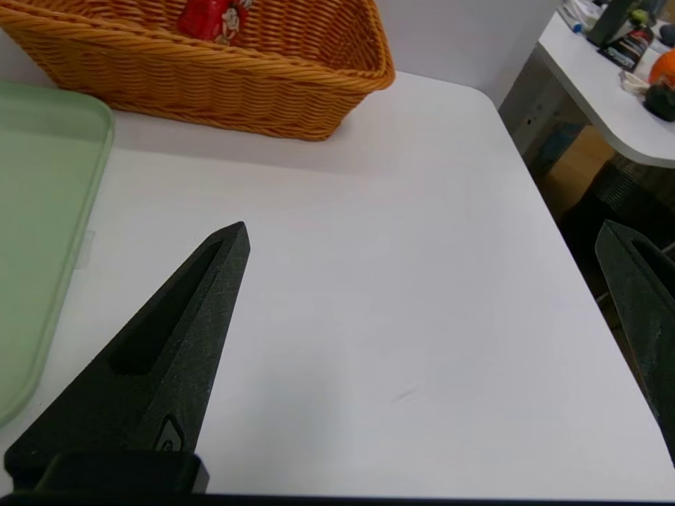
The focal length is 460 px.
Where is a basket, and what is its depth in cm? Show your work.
Location: (224, 91)
Endpoints: (43, 70), (394, 70)
Size in pixels = 394 - 43 = 351 px
Physical size ≈ 26.6 cm
Depth = focal length * physical size / size in pixels = 460 * 26.6 / 351 = 34.9 cm
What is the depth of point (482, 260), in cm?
39.2
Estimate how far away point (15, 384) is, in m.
0.23
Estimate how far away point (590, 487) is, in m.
0.29
